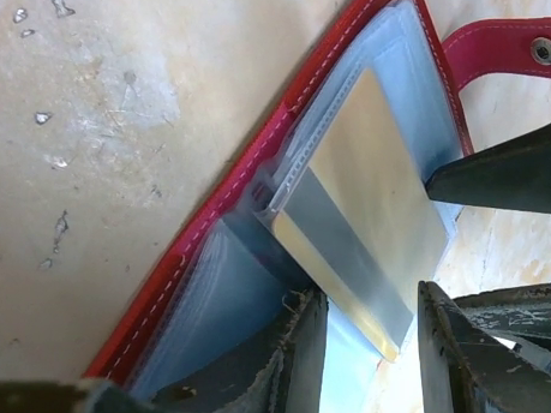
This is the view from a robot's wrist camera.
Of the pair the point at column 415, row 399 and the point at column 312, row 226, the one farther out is the point at column 415, row 399.
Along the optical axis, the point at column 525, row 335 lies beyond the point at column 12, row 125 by 5.6 cm.
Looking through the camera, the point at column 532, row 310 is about 13.3 cm away.
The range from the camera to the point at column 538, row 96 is 24.6 cm.
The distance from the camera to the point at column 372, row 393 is 19.4 cm.
